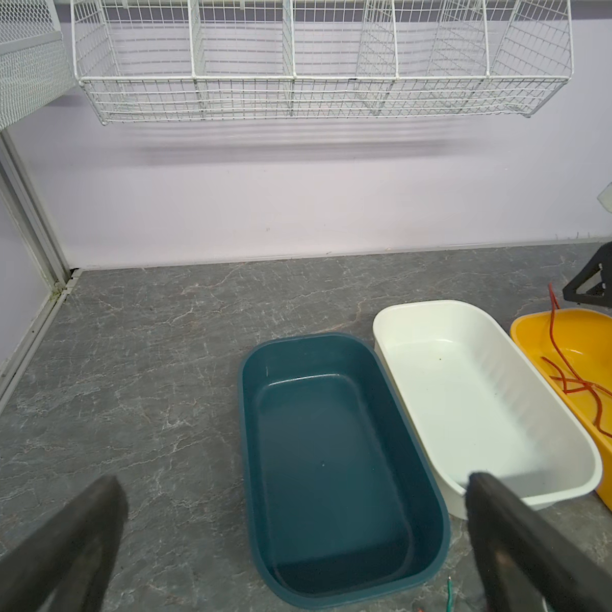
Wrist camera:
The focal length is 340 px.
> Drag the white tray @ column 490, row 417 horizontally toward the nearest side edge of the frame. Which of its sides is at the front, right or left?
right
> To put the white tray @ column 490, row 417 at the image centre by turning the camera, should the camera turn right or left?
right
